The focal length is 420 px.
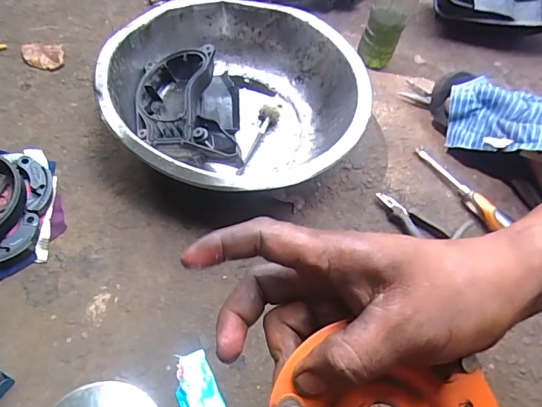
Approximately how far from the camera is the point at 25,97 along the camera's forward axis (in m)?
0.641

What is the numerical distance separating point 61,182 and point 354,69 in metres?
0.435

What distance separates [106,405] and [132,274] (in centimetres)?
14.9

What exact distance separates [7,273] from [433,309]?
0.487 meters

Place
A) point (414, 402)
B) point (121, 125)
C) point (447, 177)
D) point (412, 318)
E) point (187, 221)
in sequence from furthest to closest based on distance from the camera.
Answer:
1. point (447, 177)
2. point (187, 221)
3. point (121, 125)
4. point (414, 402)
5. point (412, 318)

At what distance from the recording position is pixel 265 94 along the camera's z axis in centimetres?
70.6

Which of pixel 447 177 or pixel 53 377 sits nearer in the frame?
pixel 53 377

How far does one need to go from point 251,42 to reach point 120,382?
1.802 feet

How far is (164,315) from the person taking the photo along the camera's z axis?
479mm

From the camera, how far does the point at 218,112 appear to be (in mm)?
650

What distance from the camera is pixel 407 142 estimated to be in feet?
2.275

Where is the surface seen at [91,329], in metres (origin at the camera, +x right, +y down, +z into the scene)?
(-0.202, 0.142, 0.457)

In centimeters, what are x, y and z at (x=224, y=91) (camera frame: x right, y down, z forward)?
(-7.7, -18.3, 69.4)

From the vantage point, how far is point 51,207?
53.4 cm

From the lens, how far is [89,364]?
43.7 centimetres

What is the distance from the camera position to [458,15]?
2.653 feet

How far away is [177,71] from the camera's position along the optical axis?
64.5 centimetres

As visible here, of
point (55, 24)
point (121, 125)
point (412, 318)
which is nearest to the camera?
point (412, 318)

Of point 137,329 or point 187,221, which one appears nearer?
point 137,329

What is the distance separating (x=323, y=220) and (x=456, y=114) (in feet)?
0.863

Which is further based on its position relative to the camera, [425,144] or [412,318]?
[425,144]

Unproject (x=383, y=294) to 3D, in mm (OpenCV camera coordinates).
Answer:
(49, 41, 194)

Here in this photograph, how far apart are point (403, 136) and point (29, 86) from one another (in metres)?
0.606
